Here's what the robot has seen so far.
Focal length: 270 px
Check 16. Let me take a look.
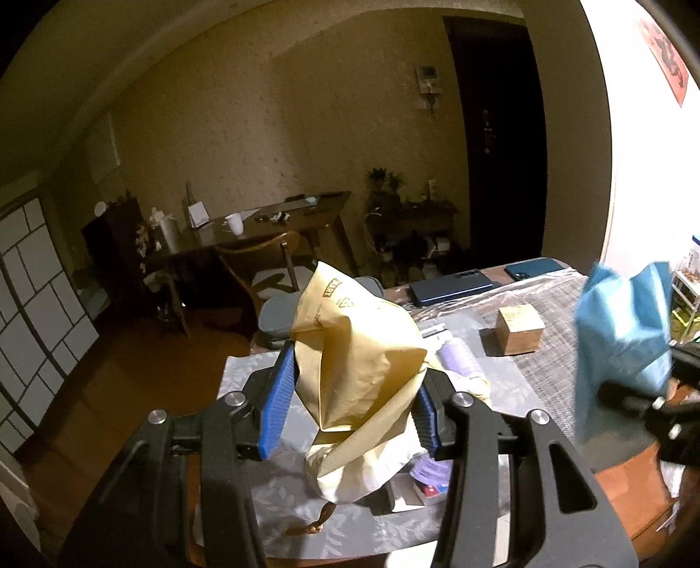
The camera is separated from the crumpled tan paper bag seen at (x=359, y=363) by 9.0 cm.
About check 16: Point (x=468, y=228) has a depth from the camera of 181.7 cm.
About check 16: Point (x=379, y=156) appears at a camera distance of 165.6 cm.
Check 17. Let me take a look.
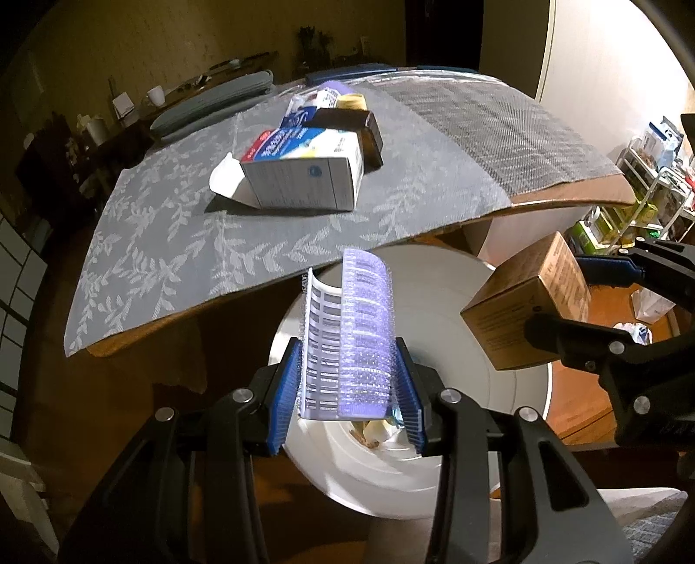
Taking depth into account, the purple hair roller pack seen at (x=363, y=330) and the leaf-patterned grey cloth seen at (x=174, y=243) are 17.7 cm apart.
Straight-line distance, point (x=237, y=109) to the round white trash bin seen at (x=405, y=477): 54.2 cm.
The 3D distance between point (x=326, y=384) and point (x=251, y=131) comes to 30.9 cm.
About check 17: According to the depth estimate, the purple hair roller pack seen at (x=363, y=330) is 9.8 cm from the camera.
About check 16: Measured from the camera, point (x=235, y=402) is 7.0 cm away.
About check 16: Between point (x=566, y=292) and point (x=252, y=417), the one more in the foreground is point (x=252, y=417).
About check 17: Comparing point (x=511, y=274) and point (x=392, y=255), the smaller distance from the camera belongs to point (x=511, y=274).
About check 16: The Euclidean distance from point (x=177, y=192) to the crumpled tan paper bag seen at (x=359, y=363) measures 254.6 cm.
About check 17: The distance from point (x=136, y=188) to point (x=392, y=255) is 34.2 cm.
